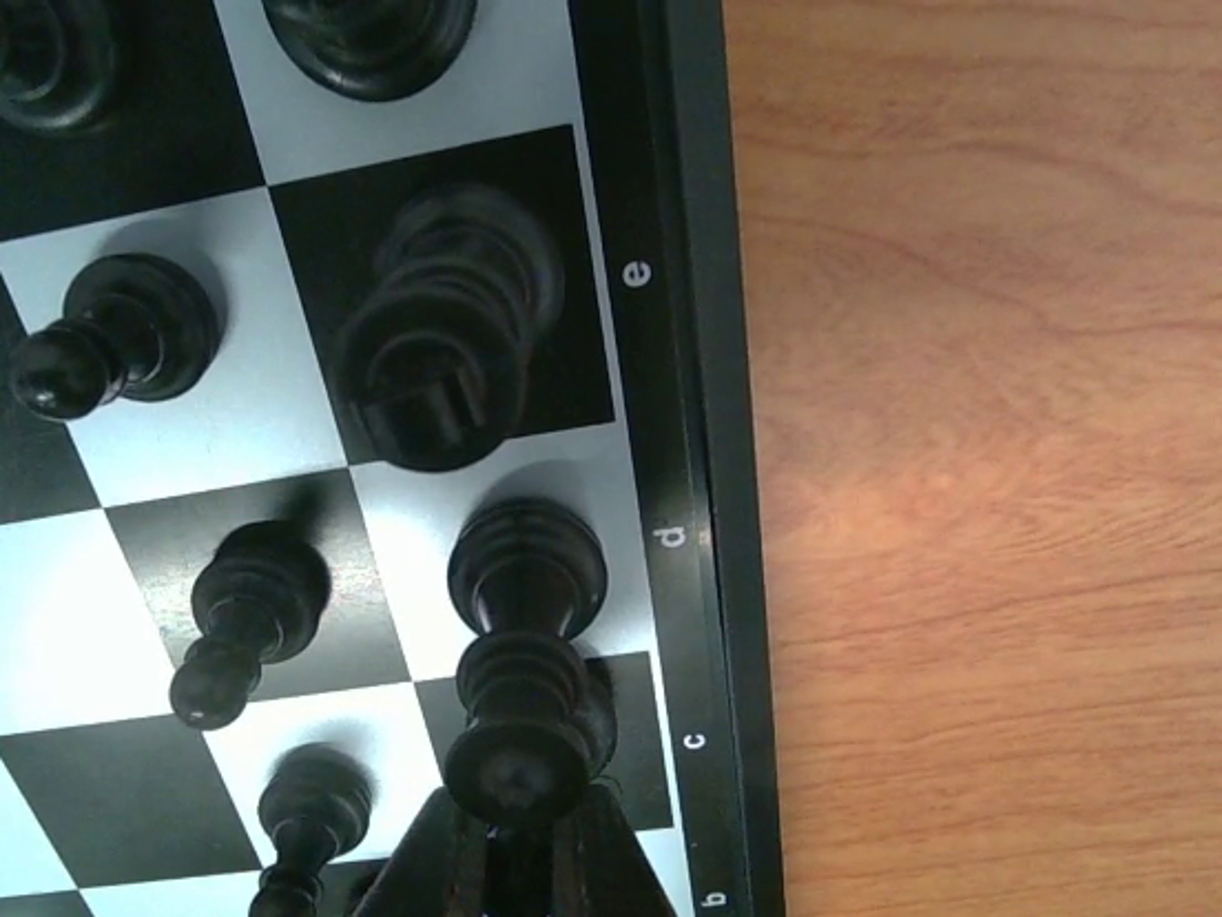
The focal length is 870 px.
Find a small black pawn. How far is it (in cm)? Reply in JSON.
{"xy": [260, 596], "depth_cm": 10.2}
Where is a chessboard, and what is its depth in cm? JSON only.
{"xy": [38, 853], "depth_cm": 13.4}
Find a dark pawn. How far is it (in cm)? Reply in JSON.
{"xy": [138, 333], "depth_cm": 8.5}
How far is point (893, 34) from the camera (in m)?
0.095
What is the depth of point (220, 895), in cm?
13.7
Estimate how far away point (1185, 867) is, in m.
0.148
